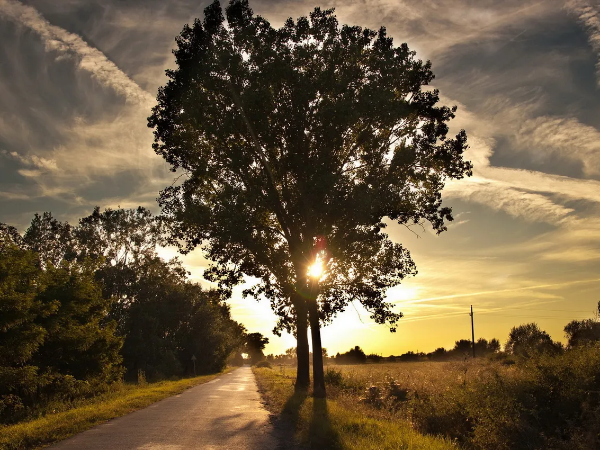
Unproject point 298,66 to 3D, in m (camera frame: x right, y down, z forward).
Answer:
(-0.05, -6.26, 19.27)

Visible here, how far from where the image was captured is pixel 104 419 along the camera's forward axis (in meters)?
13.5

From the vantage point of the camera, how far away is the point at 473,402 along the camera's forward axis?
12096 mm

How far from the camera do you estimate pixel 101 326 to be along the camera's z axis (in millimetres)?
33133

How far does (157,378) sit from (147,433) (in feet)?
107

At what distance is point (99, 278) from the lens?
152 ft

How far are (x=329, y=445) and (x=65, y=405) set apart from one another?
483 inches

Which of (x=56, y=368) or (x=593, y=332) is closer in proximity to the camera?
(x=56, y=368)

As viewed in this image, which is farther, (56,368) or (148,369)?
(148,369)

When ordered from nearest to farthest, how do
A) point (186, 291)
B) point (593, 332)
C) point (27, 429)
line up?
point (27, 429)
point (593, 332)
point (186, 291)

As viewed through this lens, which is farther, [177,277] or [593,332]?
[177,277]

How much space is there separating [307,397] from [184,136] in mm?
11915

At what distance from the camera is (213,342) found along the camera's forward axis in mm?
67806

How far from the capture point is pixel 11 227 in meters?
39.0

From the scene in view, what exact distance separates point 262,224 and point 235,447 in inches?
475

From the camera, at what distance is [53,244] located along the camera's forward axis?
5172 centimetres

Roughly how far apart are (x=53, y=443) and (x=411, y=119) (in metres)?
17.2

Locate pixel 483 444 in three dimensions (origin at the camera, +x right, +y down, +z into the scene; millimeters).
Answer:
(3919, 4695, 10584)

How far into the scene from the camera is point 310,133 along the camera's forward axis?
62.6 ft

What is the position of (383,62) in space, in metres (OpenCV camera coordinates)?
(3.19, -6.25, 18.94)

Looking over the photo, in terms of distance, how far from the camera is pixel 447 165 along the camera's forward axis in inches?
829

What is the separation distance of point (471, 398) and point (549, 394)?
1750mm

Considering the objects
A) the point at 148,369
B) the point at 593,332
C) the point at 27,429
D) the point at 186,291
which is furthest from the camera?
the point at 186,291
